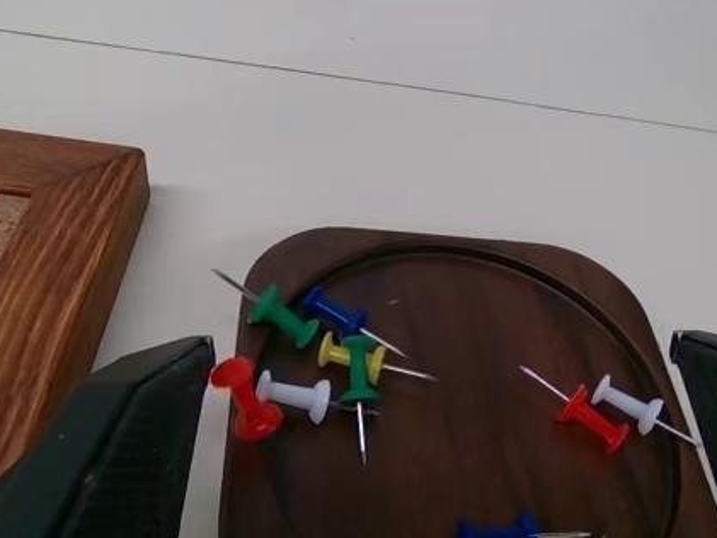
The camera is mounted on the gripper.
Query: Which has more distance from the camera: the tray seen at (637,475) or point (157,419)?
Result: The tray seen at (637,475)
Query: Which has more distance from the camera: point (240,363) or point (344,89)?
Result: Point (344,89)
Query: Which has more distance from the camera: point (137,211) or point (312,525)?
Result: Point (137,211)
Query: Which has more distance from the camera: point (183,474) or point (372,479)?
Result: Point (372,479)
